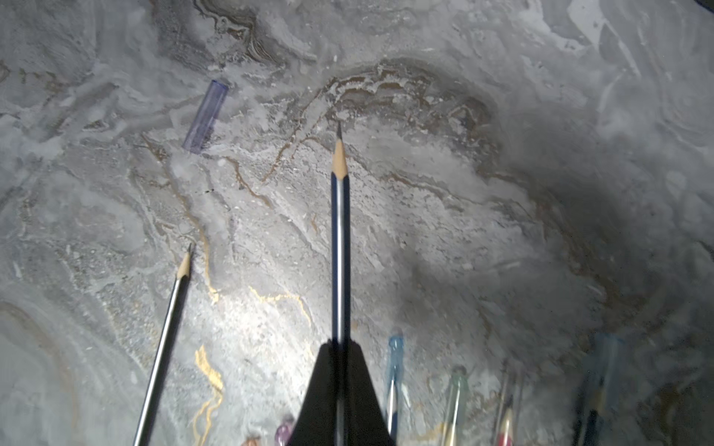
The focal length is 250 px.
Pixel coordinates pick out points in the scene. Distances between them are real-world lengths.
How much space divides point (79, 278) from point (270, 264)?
0.129 meters

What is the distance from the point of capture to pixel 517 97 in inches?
6.20

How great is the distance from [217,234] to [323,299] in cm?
7.8

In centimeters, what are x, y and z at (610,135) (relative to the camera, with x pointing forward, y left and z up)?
(15.2, -16.2, 4.7)

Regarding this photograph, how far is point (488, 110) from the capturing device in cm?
15.8

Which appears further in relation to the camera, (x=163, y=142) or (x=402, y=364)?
(x=163, y=142)

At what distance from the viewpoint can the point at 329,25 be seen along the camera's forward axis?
0.555 feet

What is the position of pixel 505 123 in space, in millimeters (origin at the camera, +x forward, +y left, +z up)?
(156, -100, 55)

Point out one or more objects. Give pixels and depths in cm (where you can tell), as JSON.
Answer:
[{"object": "dark blue pencil", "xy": [340, 231]}, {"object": "bluish cover", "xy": [395, 356], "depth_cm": 14.7}]

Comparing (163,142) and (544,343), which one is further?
(163,142)

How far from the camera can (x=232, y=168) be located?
16.4cm

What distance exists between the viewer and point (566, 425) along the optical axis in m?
0.139

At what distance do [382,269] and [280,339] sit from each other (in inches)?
2.90

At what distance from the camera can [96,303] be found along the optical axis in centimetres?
16.2

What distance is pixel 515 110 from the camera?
0.514 ft

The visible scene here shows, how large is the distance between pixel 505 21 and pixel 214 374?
0.915 ft

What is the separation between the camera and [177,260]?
161 mm
